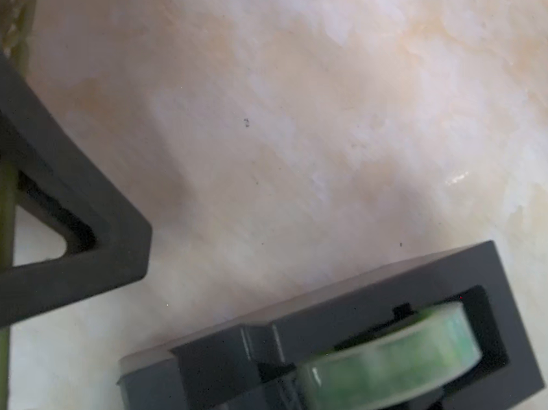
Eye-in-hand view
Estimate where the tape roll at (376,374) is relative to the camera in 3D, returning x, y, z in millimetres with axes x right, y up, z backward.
(23, -38, -103)

